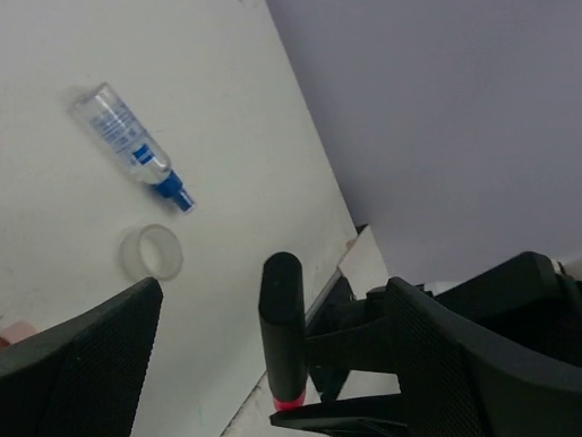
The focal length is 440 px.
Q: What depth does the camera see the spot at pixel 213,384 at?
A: 40.1 cm.
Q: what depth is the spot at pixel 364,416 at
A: 17.8 cm.
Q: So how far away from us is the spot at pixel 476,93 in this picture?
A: 72.2 cm.
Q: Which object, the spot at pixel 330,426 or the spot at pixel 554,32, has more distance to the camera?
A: The spot at pixel 554,32.
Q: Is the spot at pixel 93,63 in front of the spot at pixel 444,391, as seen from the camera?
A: Nope.
